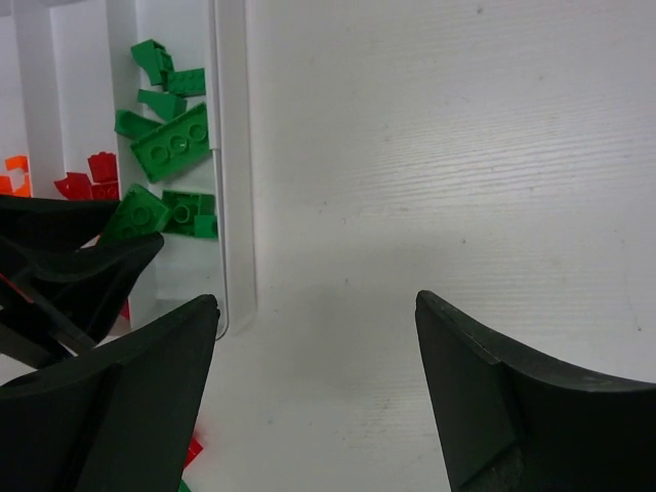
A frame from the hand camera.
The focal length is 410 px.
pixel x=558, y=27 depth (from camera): 25.6 cm.
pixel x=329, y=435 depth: 31.0 cm.
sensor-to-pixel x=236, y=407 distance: 32.4 cm.
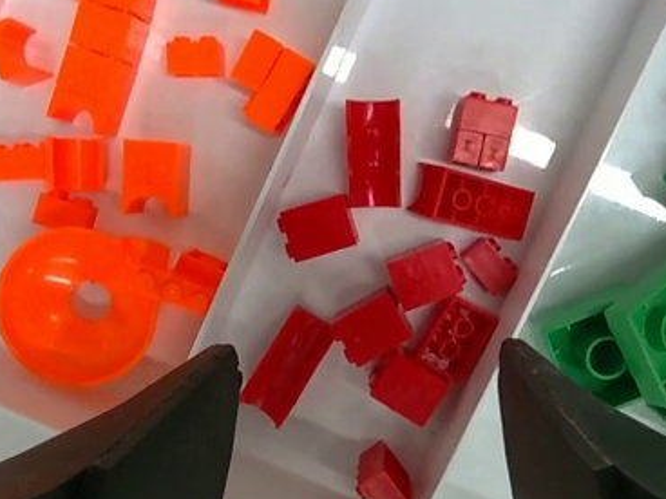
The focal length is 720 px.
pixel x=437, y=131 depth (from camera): 22.2 cm.
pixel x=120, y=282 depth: 22.0 cm.
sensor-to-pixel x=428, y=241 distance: 22.4 cm.
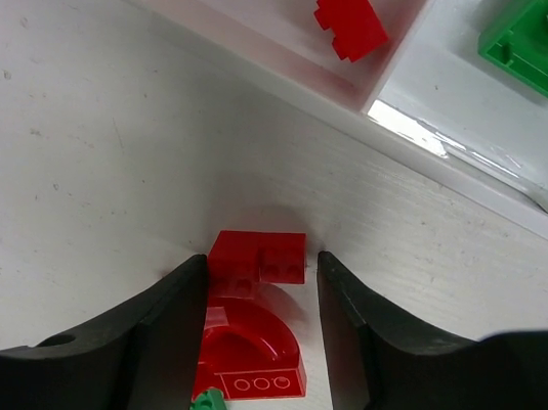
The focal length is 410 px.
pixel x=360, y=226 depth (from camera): 14.2 cm.
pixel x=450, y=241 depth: 14.0 cm.
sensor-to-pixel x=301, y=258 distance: 13.9 cm.
